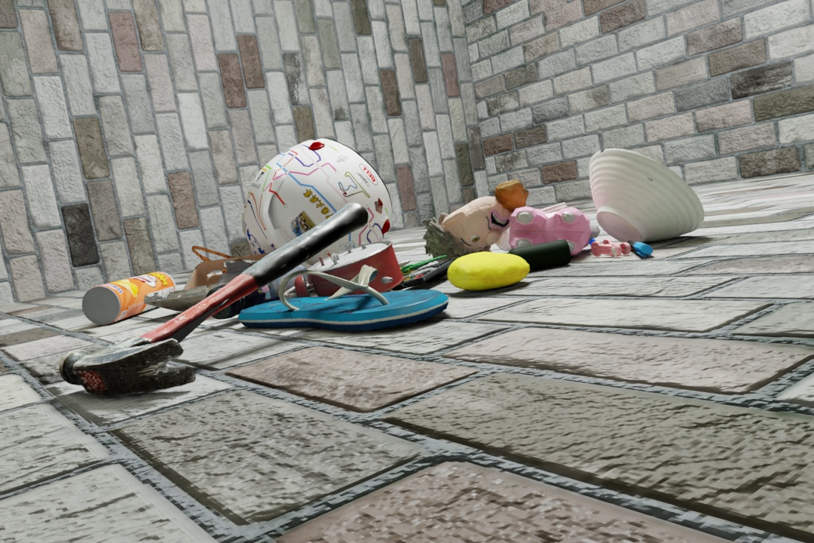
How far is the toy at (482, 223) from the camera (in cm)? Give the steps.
Opposite edges: (425, 250), (526, 200)
Physical span across the line of sight ≈ 16.6 cm
Apparent span = √((526 - 425)² + (250 - 200)²) = 113 px
Focal length ≈ 690 px
Distance = focal length · physical span / apparent span = 690 · 16.6 / 113 = 101.4 cm
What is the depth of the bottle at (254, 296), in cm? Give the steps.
Opposite edges: (213, 317), (306, 268)
Physical span across the line of sight ≈ 13.6 cm
Apparent span = √((306 - 213)² + (317 - 268)²) = 105 px
Distance = focal length · physical span / apparent span = 690 · 13.6 / 105 = 89.4 cm
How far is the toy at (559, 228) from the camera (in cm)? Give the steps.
Opposite edges: (509, 223), (598, 233)
Physical span across the line of sight ≈ 12.8 cm
Apparent span = √((598 - 509)² + (233 - 223)²) = 90 px
Distance = focal length · physical span / apparent span = 690 · 12.8 / 90 = 98.1 cm
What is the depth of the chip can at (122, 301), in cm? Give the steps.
Opposite edges: (81, 308), (174, 285)
Physical span across the line of sight ≈ 16.3 cm
Apparent span = √((174 - 81)² + (308 - 285)²) = 96 px
Distance = focal length · physical span / apparent span = 690 · 16.3 / 96 = 117.2 cm
